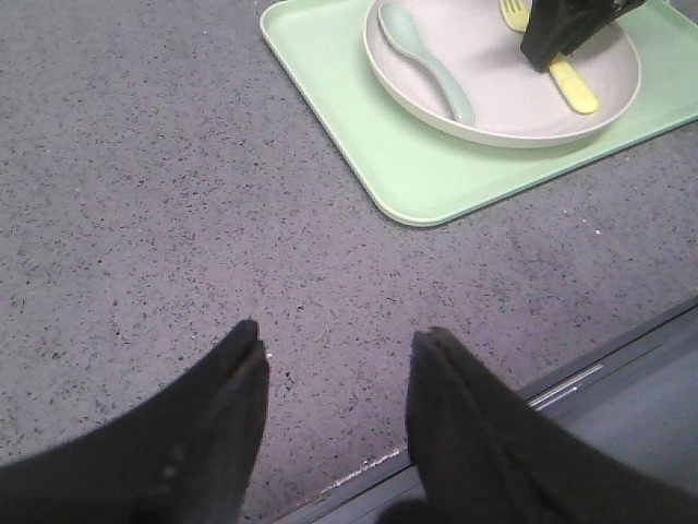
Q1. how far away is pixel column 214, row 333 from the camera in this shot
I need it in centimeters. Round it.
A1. The depth is 31 cm.

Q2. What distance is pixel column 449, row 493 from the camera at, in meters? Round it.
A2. 0.10 m.

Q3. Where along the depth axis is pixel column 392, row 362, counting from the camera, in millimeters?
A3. I'd estimate 303 mm.

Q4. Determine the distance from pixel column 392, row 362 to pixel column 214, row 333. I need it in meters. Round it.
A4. Around 0.10 m.

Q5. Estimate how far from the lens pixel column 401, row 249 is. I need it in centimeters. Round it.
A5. Depth: 35 cm.

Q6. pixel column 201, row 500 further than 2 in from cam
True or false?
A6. True.

